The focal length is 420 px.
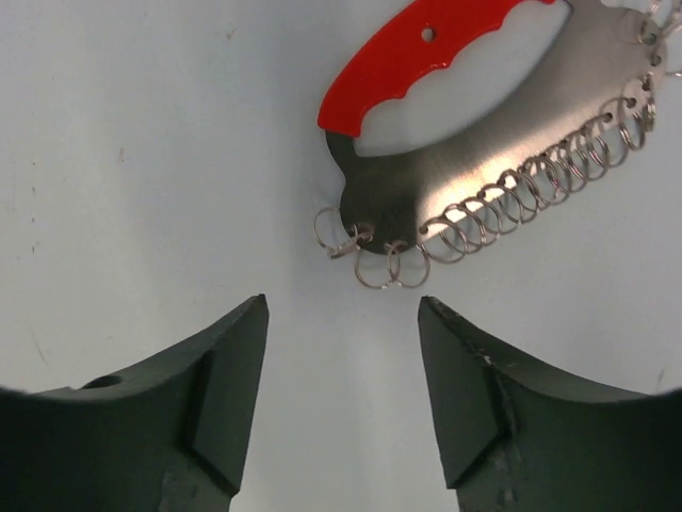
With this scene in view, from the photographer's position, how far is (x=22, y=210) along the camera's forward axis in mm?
216

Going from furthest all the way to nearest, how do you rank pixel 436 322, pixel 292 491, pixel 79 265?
pixel 292 491 → pixel 79 265 → pixel 436 322

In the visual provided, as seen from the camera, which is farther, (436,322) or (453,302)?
(453,302)

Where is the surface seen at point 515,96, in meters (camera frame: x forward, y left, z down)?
(0.180, -0.074, -0.071)

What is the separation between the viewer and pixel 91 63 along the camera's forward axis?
194 mm

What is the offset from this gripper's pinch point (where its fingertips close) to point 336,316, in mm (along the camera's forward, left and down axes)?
(65, 4, 13)

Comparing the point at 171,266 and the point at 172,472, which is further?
the point at 171,266

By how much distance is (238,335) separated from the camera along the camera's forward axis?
10.9 centimetres

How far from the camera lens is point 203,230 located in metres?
0.209

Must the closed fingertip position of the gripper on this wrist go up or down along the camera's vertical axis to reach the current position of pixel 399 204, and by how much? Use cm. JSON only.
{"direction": "up", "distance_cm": 4.2}

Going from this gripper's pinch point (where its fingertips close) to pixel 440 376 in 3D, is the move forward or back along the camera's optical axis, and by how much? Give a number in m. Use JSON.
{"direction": "back", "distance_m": 0.035}

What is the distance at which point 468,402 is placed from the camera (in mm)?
89

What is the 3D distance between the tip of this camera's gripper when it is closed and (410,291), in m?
0.067

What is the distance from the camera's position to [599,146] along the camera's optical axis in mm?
182

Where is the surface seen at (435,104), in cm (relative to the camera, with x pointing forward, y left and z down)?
(18.4, -4.0, -6.8)

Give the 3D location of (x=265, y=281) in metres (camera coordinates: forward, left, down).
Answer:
(0.213, 0.041, 0.012)

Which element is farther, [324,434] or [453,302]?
[324,434]

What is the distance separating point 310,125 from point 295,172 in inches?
0.89

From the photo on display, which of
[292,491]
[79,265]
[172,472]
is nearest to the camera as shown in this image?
[172,472]

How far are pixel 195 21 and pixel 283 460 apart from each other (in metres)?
0.232

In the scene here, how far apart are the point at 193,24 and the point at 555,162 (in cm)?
17.4

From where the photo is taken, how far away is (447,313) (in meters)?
0.124

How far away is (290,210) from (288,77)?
60 millimetres

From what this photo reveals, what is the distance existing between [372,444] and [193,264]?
0.455 ft

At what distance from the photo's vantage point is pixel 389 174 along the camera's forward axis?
0.635 ft

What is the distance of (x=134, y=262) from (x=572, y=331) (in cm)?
22.6

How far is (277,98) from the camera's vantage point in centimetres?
19.0
